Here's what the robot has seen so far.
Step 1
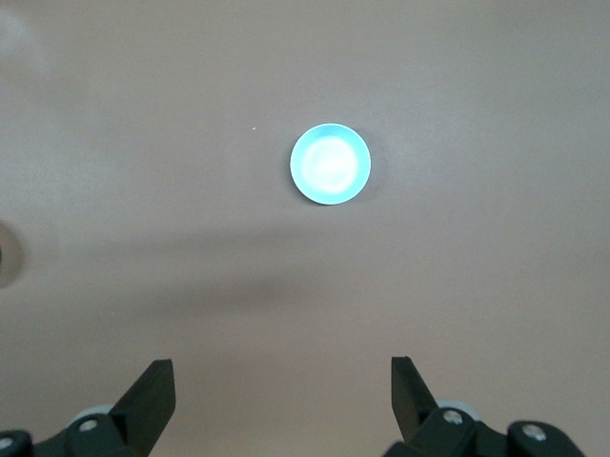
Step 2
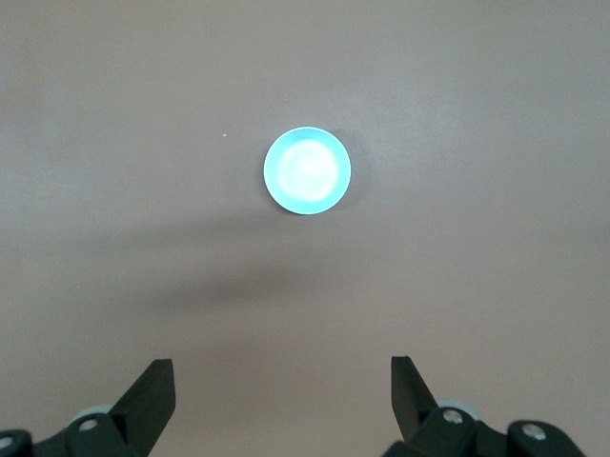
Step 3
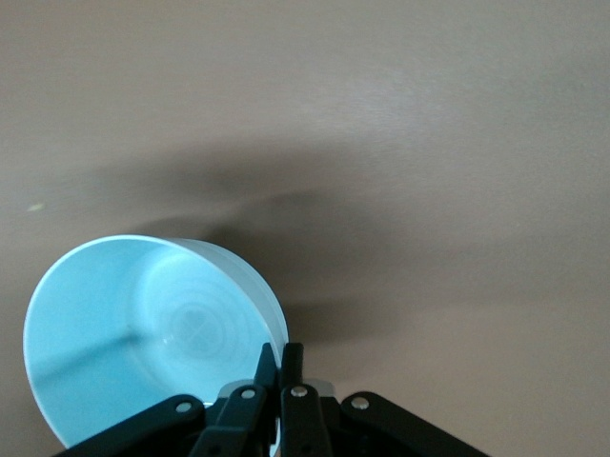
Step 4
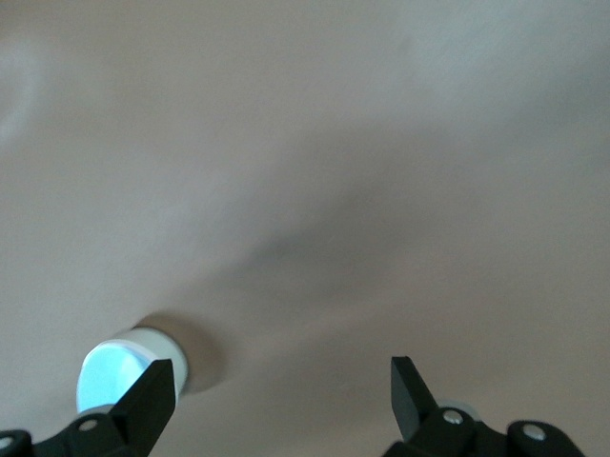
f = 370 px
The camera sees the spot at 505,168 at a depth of 30.1 cm.
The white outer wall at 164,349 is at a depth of 41.5 cm.
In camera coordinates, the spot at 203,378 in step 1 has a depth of 64.1 cm.
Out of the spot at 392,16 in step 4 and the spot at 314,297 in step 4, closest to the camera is the spot at 392,16 in step 4.
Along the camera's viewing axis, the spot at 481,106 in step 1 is 57.8 cm out.
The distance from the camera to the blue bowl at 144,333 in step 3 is 18.9 cm.
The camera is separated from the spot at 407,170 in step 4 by 32.2 cm.
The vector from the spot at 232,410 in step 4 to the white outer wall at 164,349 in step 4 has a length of 12.5 cm.
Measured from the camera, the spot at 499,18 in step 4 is 27.0 cm away.
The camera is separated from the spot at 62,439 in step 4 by 9.9 cm.
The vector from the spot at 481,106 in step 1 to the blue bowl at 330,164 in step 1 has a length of 25.5 cm.
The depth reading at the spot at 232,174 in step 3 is 20.1 cm.
